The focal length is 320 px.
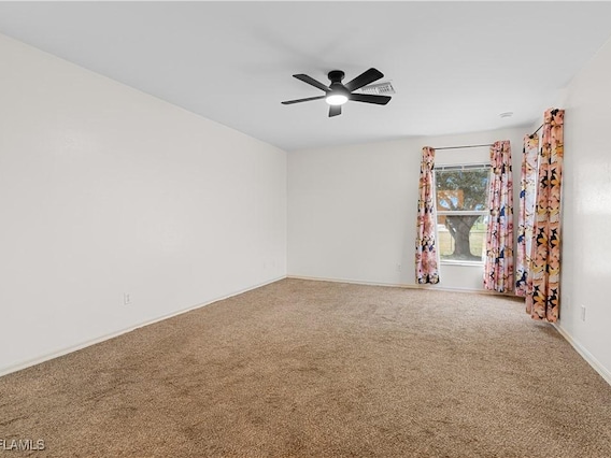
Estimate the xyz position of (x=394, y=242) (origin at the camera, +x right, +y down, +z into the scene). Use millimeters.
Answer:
(1510, 228, 5369)

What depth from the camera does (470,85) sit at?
10.2 feet

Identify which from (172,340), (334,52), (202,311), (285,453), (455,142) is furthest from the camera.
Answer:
(455,142)

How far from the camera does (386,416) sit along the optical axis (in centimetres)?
183

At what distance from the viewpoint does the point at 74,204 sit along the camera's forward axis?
2832 mm

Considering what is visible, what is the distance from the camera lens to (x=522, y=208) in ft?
14.2

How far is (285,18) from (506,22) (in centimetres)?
147

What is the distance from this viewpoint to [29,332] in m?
2.52

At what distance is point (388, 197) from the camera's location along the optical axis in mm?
5399

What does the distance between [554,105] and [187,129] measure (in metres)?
4.25

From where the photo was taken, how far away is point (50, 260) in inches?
105

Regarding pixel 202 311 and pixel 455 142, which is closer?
pixel 202 311

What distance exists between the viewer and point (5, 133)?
240 centimetres

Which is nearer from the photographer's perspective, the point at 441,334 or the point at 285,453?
the point at 285,453

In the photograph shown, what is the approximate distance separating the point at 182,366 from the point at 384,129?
395 centimetres

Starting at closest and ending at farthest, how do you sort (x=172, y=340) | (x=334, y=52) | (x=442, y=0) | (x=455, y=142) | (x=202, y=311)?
(x=442, y=0) → (x=334, y=52) → (x=172, y=340) → (x=202, y=311) → (x=455, y=142)

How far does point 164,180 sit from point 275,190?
246 centimetres

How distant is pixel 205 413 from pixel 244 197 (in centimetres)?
353

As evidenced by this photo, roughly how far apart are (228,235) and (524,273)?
4.22 meters

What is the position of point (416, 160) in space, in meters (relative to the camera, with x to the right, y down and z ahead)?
(1.84, -1.12, 5.20)

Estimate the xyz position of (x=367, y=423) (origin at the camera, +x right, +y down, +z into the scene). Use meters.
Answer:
(0.35, 1.08, 1.77)

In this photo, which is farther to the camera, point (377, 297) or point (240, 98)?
point (377, 297)

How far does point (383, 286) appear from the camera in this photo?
211 inches
